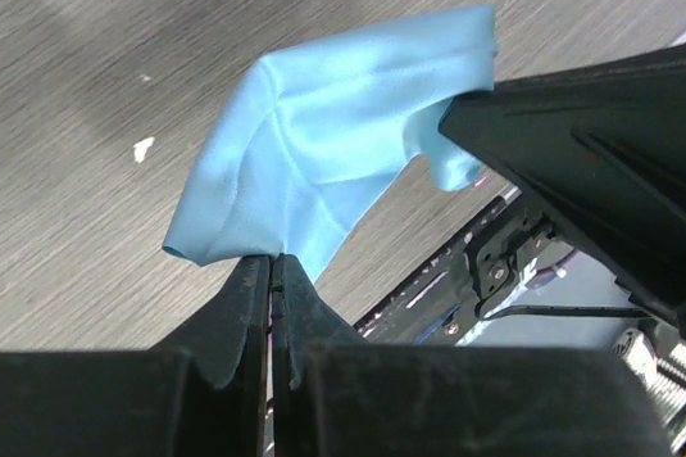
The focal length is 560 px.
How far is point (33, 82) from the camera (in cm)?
17.6
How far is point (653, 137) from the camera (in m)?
0.138
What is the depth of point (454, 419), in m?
0.031
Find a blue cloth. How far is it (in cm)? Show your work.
Position in the image: (327, 123)
Edge pixels: (306, 43), (353, 226)
Size in the image = √((353 − 306)² + (226 − 43)²) = 189 px
Real size ≈ 5.5 cm
Distance = focal length × real size ÷ size in the image = 560 × 5.5 ÷ 189 = 16.3 cm
